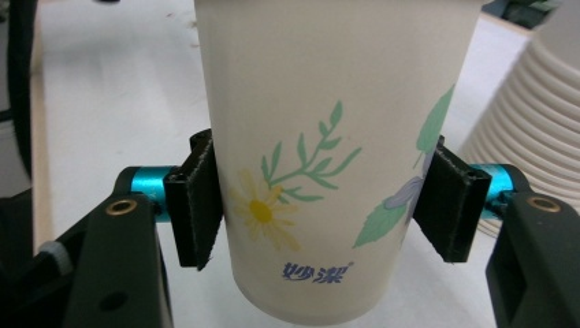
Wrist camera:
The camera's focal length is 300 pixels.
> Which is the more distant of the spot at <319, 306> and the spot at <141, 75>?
The spot at <141, 75>
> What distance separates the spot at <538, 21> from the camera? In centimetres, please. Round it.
119 centimetres
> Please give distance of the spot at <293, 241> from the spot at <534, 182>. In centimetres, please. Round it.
13 centimetres
